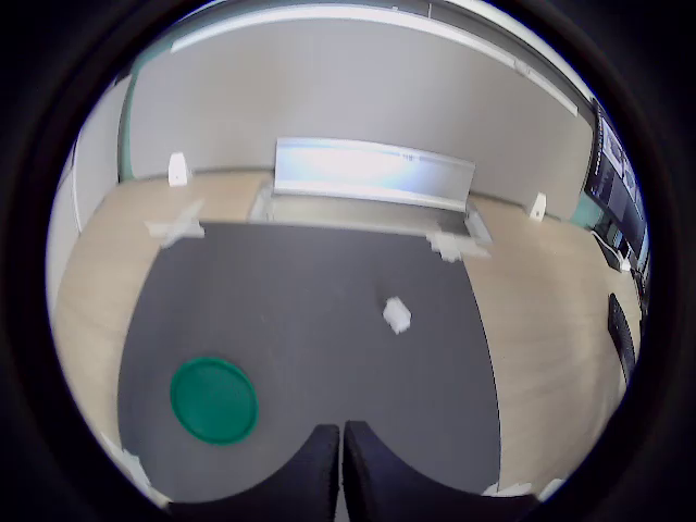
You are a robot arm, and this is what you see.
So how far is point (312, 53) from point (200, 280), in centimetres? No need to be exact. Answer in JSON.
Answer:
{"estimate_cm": 33}
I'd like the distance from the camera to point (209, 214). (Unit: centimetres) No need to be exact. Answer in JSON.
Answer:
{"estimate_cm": 38}
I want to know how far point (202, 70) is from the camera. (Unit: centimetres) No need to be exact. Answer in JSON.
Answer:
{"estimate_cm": 29}
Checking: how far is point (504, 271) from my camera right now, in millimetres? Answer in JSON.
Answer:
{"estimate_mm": 374}
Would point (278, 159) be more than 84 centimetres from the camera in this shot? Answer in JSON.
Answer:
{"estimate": false}
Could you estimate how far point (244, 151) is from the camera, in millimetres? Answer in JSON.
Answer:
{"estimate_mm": 429}
